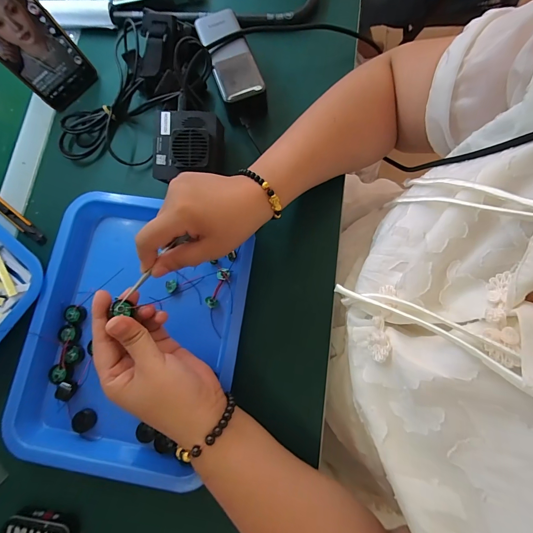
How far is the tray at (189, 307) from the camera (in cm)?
35.1
